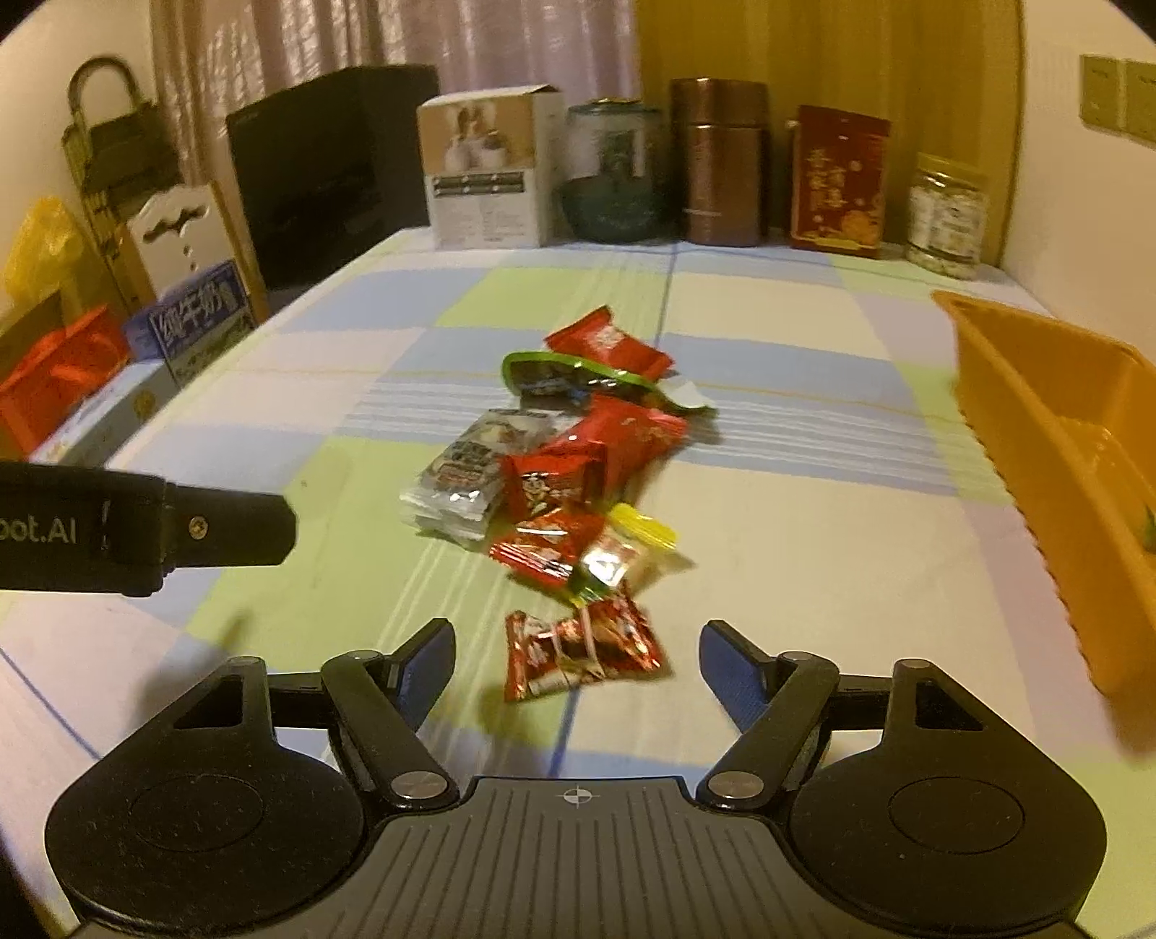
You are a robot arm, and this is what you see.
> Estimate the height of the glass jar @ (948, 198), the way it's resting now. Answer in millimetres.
It stands 131 mm high.
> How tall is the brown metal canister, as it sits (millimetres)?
It's 180 mm tall.
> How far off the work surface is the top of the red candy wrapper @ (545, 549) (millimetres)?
It reaches 15 mm.
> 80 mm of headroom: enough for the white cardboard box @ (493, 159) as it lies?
nope
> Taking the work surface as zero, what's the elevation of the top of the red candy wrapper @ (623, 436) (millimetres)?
Its top is 25 mm up.
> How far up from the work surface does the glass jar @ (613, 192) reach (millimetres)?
Its top is 153 mm up.
